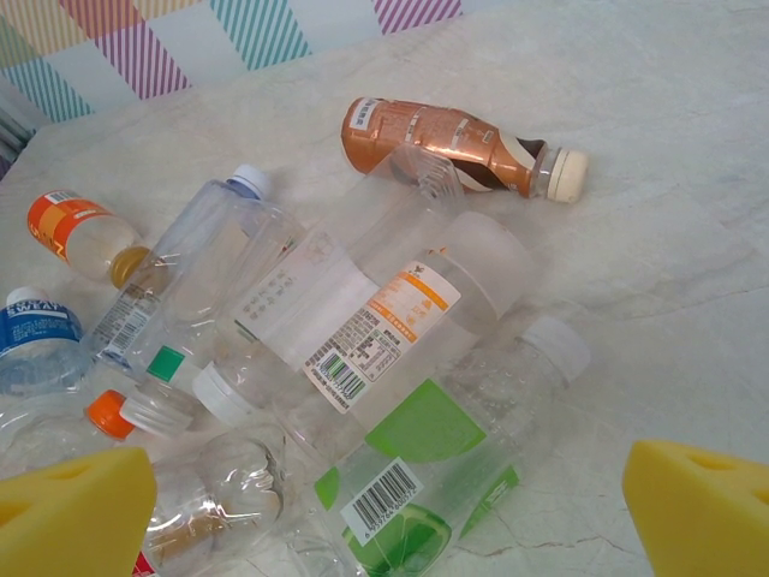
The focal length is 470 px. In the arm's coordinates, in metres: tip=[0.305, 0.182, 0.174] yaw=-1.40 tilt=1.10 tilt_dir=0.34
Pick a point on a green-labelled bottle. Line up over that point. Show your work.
Green-labelled bottle: pixel (433, 451)
Spot straight below the gripper: (495, 554)
Error right in the picture ≈ -0.014 m
Error up in the picture ≈ 0.033 m
Picture right, in the arm's axes = (cos(yaw), sin(yaw)) = (cos(-1.40), sin(-1.40)) = (0.170, -0.985)
Picture up, in the arm's axes = (-sin(yaw), cos(yaw)) = (0.985, 0.170)
Move = error right × picture right + error up × picture up = -0.014 × (0.170, -0.985) + 0.033 × (0.985, 0.170) = (0.030, 0.019) m
Target = tip + move = (0.305, 0.182) + (0.030, 0.019) = (0.335, 0.201) m
Length of the move = √(0.030² + 0.019²) = 0.036 m
Lined up to begin with (within 0.02 m)? 0.036 ≥ 0.02, so no
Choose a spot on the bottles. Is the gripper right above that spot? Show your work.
Bottles: pixel (361, 319)
Spot straight below the gripper: (495, 554)
Error right in the picture ≈ -0.047 m
Error up in the picture ≈ 0.104 m
Picture right, in the arm's axes = (cos(yaw), sin(yaw)) = (cos(-1.40), sin(-1.40)) = (0.170, -0.985)
Picture up, in the arm's axes = (-sin(yaw), cos(yaw)) = (0.985, 0.170)
Move = error right × picture right + error up × picture up = -0.047 × (0.170, -0.985) + 0.104 × (0.985, 0.170) = (0.094, 0.064) m
Target = tip + move = (0.305, 0.182) + (0.094, 0.064) = (0.399, 0.246) m
Length of the move = √(0.094² + 0.064²) = 0.114 m
Lined up (within 0.02 m)? 0.114 ≥ 0.02, so no
